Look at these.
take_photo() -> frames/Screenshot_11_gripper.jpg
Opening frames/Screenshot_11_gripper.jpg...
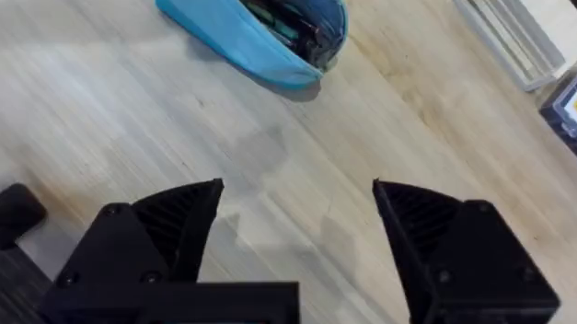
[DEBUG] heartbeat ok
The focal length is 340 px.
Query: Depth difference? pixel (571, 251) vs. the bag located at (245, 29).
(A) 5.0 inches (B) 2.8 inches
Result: (A)
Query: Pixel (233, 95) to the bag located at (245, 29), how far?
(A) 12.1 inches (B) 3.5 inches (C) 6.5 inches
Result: (B)
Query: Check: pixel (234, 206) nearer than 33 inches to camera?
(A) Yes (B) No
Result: (A)
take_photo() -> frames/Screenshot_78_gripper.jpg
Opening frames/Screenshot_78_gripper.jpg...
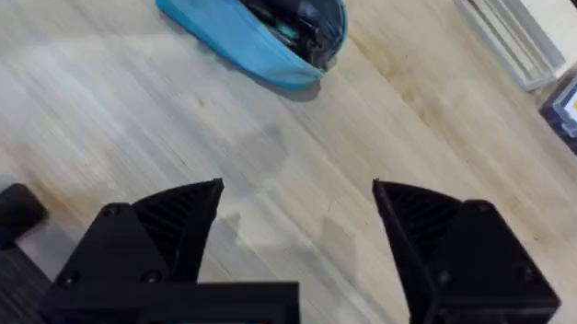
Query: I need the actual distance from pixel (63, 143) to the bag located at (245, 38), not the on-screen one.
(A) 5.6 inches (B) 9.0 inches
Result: (B)
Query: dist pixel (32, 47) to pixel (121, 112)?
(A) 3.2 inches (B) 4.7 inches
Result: (B)
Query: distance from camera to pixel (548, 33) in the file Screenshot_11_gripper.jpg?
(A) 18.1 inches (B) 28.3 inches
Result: (A)
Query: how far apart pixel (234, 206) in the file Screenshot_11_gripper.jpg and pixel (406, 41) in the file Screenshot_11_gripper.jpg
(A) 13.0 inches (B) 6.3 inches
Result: (A)
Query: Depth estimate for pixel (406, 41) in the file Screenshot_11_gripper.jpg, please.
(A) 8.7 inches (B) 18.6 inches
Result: (B)
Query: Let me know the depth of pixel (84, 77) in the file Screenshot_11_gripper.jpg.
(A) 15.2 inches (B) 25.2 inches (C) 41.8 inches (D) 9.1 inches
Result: (A)
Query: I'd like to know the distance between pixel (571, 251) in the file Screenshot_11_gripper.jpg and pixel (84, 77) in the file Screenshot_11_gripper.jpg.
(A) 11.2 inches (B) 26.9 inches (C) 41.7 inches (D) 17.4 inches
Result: (B)
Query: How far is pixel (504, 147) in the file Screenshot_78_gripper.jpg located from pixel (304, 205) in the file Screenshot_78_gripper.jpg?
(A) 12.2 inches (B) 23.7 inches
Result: (A)
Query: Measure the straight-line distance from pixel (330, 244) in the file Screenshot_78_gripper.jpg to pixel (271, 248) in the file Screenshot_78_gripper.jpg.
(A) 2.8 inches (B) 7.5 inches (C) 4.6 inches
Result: (A)
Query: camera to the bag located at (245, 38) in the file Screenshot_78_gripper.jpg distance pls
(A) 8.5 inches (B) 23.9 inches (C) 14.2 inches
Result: (C)
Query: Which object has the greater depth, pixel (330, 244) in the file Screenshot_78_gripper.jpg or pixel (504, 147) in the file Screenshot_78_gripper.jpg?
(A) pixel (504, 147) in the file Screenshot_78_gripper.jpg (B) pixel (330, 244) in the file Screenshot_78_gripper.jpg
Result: (A)
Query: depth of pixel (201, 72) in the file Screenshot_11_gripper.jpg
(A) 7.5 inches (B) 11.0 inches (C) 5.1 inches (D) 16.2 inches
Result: (D)
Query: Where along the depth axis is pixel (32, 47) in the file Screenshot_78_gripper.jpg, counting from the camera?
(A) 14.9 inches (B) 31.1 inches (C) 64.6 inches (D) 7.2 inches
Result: (A)
